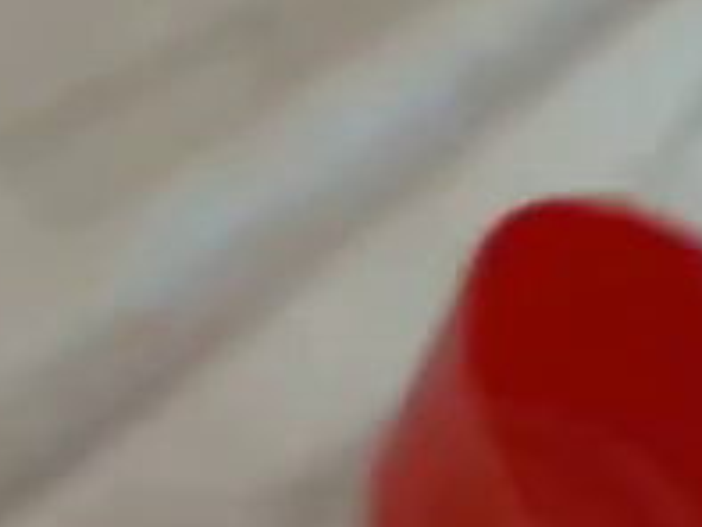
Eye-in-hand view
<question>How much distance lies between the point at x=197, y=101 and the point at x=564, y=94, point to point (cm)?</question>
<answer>Roughly 14.5 cm in a straight line.</answer>
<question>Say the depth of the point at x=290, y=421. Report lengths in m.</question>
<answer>It's roughly 0.287 m from the lens.</answer>
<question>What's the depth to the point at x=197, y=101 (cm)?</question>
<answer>About 32.9 cm from the camera.</answer>
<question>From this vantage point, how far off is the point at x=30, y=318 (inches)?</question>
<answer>It's about 10.5 in away.</answer>
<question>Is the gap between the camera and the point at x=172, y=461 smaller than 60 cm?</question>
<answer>yes</answer>
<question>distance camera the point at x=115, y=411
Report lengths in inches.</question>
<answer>Depth: 10.4 in.</answer>
